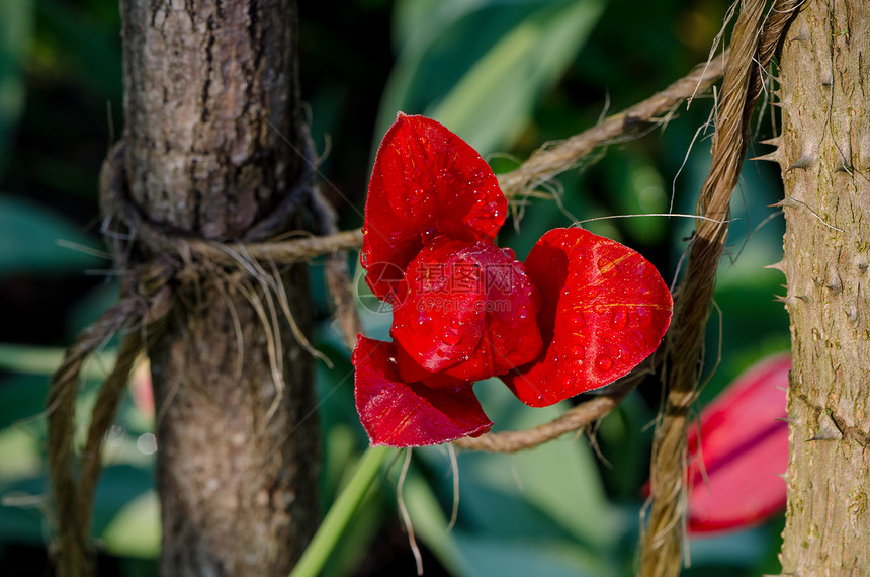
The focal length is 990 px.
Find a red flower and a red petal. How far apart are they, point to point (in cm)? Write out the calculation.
Red flower: at (484, 296), depth ≈ 23.3 cm
Red petal: at (425, 197), depth ≈ 25.1 cm
Difference across the image ≈ 2.8 cm
Depth difference = 25.1 - 23.3 = 1.8 cm
Straight-line distance = √(difference across the image² + depth difference²) = √(2.8² + 1.8²) = 3.3 cm
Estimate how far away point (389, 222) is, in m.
0.25
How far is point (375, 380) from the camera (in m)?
0.24
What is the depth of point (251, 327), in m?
0.33
